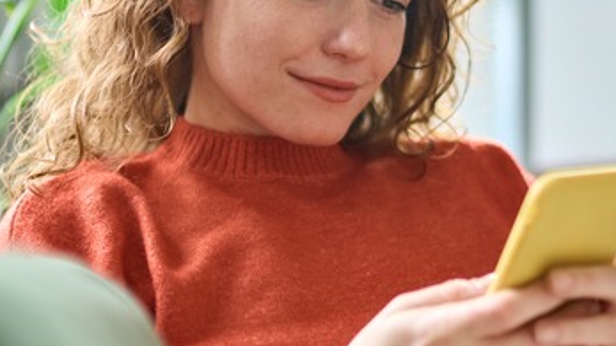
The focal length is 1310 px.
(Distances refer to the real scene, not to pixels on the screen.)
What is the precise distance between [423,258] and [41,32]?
1.69ft

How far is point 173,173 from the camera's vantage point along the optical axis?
3.84 feet

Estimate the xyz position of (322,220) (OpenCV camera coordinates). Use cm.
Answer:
(1, 4, 115)

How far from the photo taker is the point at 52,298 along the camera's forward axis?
48 centimetres

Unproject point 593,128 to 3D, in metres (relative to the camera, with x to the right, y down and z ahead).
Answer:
(1.04, -0.16, 4.80)

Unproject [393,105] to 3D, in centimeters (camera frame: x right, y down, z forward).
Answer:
(9, -7, 132)

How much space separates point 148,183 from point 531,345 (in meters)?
0.44

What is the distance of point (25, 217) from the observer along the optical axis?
3.68 ft

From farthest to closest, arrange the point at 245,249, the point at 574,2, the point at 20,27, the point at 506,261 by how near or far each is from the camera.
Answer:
the point at 574,2
the point at 20,27
the point at 245,249
the point at 506,261

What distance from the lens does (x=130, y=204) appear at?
113cm

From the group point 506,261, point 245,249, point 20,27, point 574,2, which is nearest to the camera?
point 506,261

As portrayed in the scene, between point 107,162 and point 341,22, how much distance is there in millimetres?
254

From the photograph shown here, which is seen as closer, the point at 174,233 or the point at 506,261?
the point at 506,261

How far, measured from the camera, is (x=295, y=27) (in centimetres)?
112

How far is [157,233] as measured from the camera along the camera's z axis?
1101mm

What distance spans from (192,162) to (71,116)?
0.17 meters

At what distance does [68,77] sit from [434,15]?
381mm

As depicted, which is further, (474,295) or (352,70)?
(352,70)

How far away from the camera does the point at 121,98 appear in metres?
1.26

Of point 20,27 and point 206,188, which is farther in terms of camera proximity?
point 20,27

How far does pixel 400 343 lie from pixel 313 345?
222 millimetres

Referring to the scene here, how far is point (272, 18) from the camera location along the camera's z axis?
112cm

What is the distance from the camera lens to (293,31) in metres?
1.12
